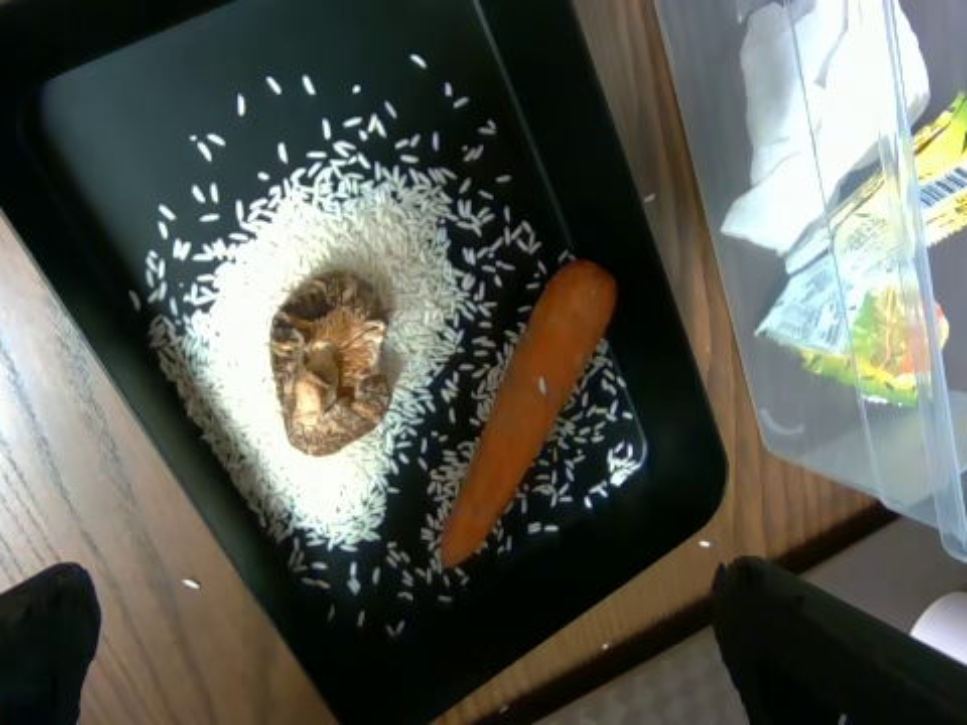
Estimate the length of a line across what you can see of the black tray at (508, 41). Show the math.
Physical size ≈ 19.6 cm
Opposite edges: (135, 411), (602, 105)
Size in the image = √((602 − 135)² + (411 − 105)²) = 558 px
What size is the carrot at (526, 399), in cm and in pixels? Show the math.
Physical size ≈ 13.5 cm
Opposite edges: (441, 561), (597, 266)
Size in the image = √((597 − 441)² + (561 − 266)²) = 334 px
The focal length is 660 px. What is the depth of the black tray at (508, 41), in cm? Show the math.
Depth = focal length × physical size / size in the image = 660 × 19.6 / 558 = 23.2 cm
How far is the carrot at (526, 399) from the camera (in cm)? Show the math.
Depth = focal length × physical size / size in the image = 660 × 13.5 / 334 = 26.7 cm
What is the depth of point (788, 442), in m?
0.319
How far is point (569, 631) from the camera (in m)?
0.314
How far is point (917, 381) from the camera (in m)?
0.231
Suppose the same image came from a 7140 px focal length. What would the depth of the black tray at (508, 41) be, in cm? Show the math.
Depth = focal length × physical size / size in the image = 7140 × 19.6 / 558 = 250.8 cm
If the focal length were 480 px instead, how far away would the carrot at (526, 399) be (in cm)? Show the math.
Depth = focal length × physical size / size in the image = 480 × 13.5 / 334 = 19.4 cm
